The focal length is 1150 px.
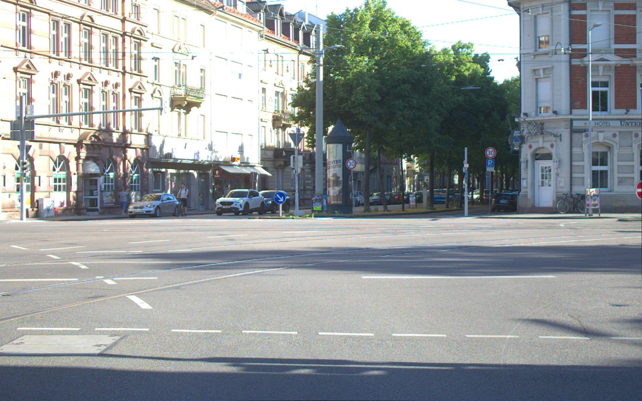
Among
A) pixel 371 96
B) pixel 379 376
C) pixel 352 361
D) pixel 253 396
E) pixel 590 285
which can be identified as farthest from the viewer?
pixel 371 96

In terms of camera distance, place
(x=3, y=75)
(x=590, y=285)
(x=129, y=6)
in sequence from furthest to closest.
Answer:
(x=129, y=6) → (x=3, y=75) → (x=590, y=285)

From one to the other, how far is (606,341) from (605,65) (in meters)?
48.7

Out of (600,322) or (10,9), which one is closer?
(600,322)

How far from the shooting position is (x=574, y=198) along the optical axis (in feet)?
187

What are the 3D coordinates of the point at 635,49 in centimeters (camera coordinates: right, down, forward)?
(1586, -733, 5748)

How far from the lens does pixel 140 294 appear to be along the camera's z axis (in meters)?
14.4

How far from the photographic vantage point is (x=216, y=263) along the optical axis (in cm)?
1959

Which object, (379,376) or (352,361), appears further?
(352,361)

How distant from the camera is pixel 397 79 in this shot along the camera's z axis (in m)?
68.7

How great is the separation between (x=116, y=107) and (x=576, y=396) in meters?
65.5

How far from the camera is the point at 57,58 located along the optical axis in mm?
63887

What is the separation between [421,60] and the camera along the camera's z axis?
228 feet

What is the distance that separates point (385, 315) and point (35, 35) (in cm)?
5333

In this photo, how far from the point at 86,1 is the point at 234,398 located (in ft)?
203

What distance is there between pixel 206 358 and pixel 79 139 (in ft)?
193

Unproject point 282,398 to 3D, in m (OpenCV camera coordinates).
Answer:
(-0.25, 1.39, 7.90)

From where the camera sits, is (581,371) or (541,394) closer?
(541,394)

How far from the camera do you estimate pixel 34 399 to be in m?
7.54

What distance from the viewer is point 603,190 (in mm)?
52557

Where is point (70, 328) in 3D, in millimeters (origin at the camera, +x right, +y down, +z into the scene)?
(-2385, 1256, 10976)

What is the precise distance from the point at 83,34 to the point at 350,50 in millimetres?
15971

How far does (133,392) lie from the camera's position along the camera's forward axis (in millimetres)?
7952
